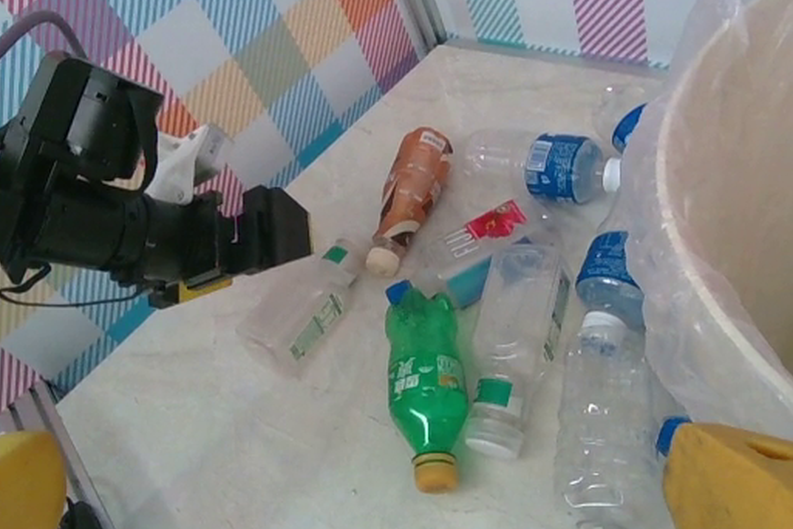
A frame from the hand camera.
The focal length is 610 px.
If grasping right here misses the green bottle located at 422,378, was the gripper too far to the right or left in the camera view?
left
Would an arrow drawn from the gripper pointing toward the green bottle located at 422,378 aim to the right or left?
right
